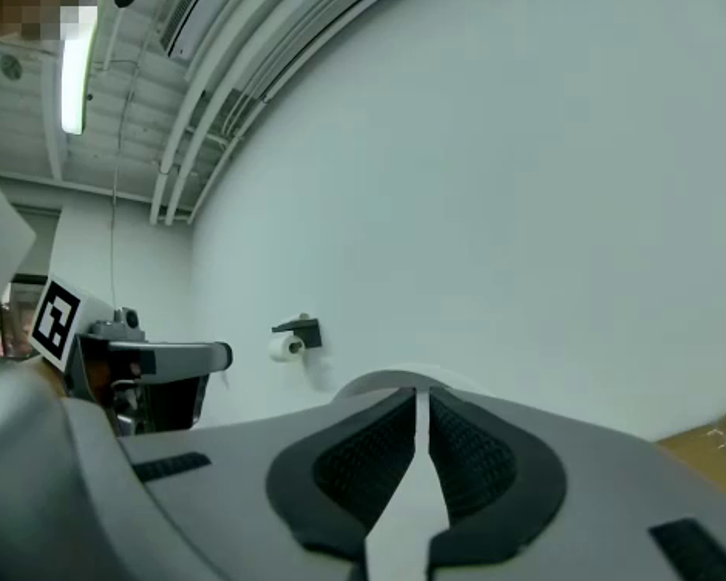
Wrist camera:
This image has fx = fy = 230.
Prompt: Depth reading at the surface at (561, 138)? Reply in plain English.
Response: The depth of the surface at (561, 138) is 31.6 centimetres.

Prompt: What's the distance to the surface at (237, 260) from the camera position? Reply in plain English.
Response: In camera coordinates, the surface at (237, 260) has a depth of 137.6 centimetres.

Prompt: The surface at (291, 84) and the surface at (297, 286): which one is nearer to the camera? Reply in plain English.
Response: Between the surface at (291, 84) and the surface at (297, 286), the one more in the foreground is the surface at (297, 286).

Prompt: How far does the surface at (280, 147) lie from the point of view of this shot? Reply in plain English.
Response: In this image, the depth of the surface at (280, 147) is roughly 110.6 centimetres.

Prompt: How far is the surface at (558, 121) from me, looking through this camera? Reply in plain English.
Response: The surface at (558, 121) lies at roughly 31.4 centimetres from the camera.

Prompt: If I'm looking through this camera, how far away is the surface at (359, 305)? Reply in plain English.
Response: Seen from the camera, the surface at (359, 305) lies at a depth of 69.4 centimetres.

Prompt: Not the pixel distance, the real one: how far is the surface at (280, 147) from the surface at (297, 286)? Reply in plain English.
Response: The straight-line distance between the surface at (280, 147) and the surface at (297, 286) is 77.0 centimetres.

